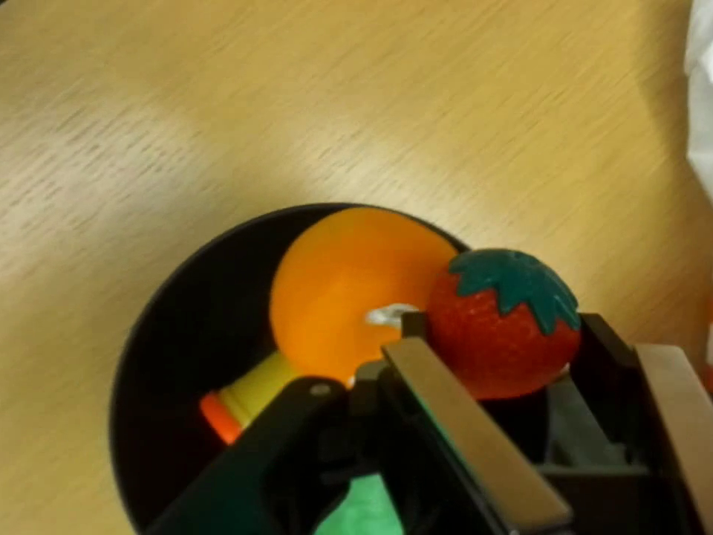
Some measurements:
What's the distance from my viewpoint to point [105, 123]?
280 millimetres
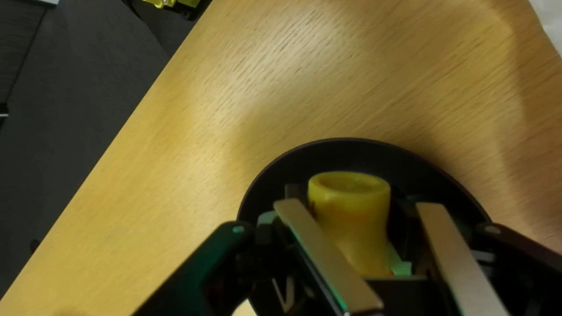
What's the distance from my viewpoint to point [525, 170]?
211 millimetres
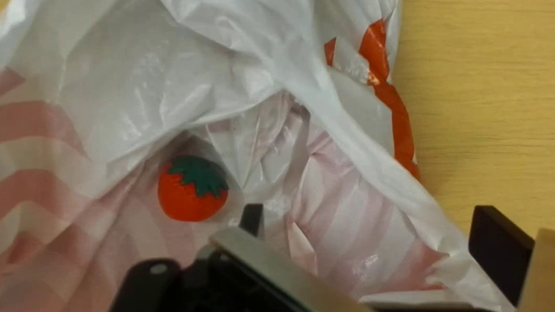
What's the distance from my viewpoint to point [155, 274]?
100 millimetres
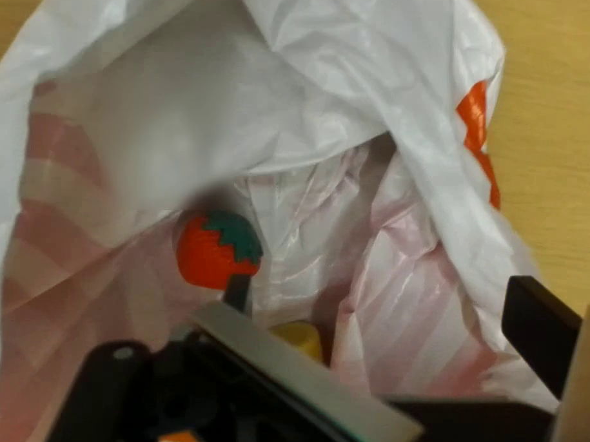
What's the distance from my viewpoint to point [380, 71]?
202 millimetres
